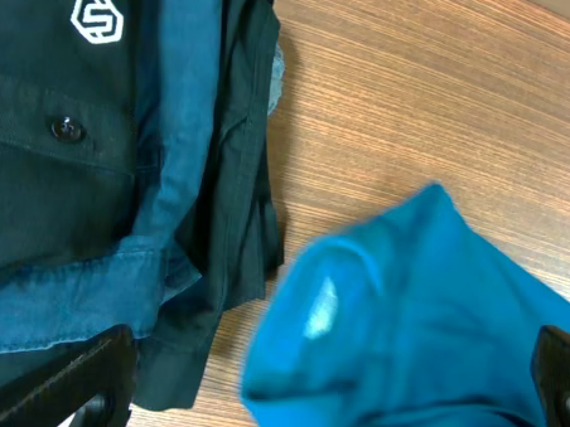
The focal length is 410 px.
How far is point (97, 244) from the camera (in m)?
0.19
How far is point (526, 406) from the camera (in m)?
0.32
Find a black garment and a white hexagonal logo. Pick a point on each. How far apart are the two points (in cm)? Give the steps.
Black garment: pixel (10, 112), depth ≈ 16.4 cm
White hexagonal logo: pixel (97, 19), depth ≈ 18.8 cm
Gap across the image ≈ 5.3 cm
Depth gap = 18.8 − 16.4 = 2.4 cm
Total distance = √(gap across the image² + depth gap²) = √(5.3² + 2.4²) = 5.8 cm
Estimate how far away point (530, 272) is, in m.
0.34
